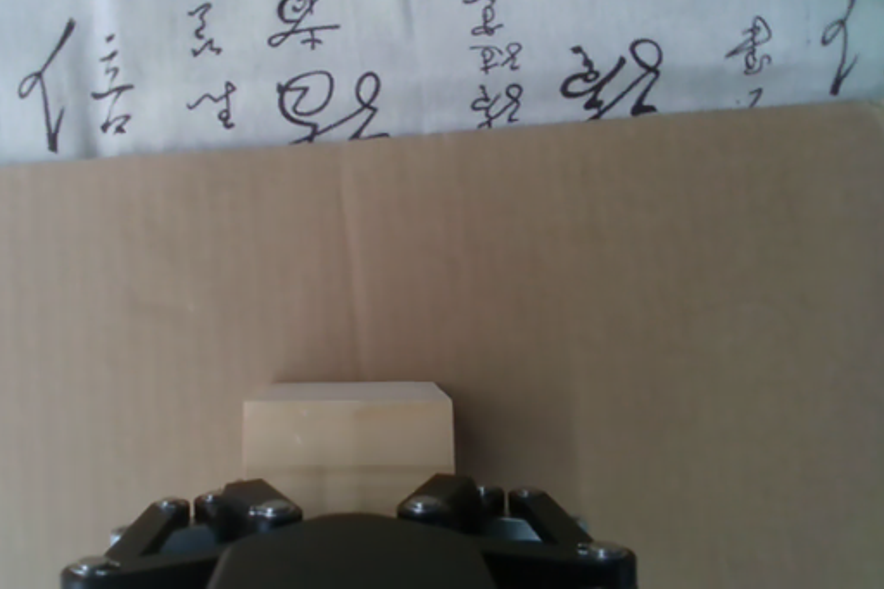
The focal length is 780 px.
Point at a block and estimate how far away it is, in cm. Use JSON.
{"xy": [349, 441], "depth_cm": 19.0}
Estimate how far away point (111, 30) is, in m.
0.294
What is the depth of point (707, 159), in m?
0.299
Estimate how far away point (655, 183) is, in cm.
29.7
